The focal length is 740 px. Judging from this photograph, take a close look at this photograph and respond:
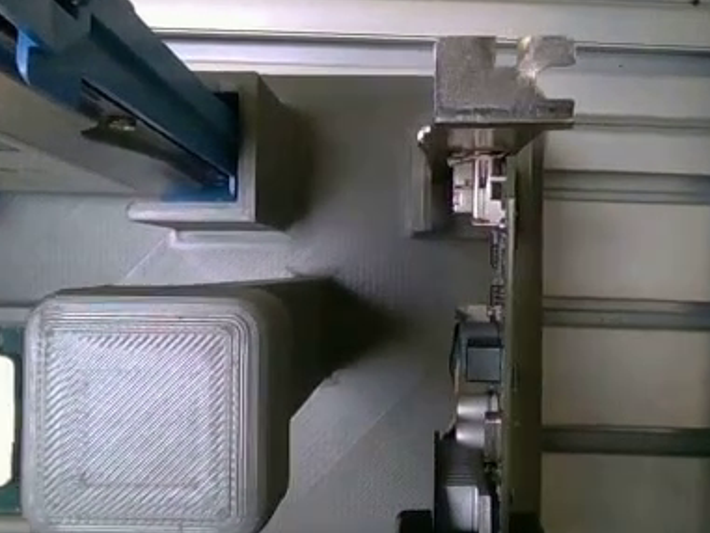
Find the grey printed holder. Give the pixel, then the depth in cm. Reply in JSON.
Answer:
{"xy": [364, 174], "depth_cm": 21.8}

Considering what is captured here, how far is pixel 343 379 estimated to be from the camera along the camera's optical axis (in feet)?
0.715

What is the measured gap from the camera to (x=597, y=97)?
8.53 inches

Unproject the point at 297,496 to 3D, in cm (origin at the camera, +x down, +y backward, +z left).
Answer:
(6.8, -21.9, 1.7)

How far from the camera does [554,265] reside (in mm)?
218

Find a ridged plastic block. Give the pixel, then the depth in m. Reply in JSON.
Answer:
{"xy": [150, 409], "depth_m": 0.080}

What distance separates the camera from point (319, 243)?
8.61 inches

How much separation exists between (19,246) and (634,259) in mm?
184

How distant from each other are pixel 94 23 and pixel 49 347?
0.156 feet

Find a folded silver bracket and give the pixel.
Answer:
[494, 82]

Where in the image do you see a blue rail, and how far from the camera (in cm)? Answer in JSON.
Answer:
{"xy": [101, 47], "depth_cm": 10.6}

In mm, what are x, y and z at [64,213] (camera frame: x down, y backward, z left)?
(-16, -225, 86)

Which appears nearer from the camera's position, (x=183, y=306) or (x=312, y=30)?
(x=183, y=306)

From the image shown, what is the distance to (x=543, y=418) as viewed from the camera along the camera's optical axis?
0.218 m

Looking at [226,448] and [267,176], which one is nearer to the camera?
[226,448]

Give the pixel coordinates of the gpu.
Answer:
[522, 269]

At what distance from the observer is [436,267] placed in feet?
0.708

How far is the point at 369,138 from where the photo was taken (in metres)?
0.218

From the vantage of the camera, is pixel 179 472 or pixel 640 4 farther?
pixel 640 4

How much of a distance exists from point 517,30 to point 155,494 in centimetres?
18.4

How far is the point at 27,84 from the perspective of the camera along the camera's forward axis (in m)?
0.096

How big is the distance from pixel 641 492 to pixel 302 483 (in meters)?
0.102
